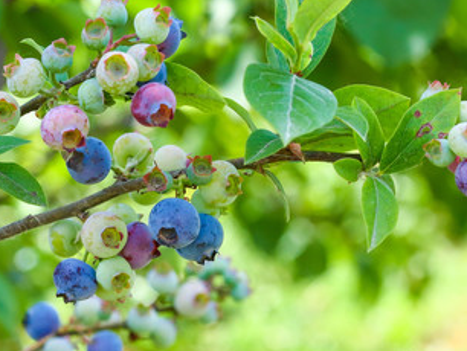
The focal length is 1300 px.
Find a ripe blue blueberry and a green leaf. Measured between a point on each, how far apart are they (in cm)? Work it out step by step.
Ripe blue blueberry: pixel (174, 223), depth ≈ 35.8 cm
Green leaf: pixel (287, 101), depth ≈ 34.8 cm
Gap in the image plane ≈ 4.5 cm
Depth gap = 35.8 - 34.8 = 1.0 cm
Straight-line distance = √(gap in the image plane² + depth gap²) = √(4.5² + 1.0²) = 4.6 cm
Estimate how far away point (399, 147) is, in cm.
36.8
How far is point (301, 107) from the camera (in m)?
0.35
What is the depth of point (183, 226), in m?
0.36
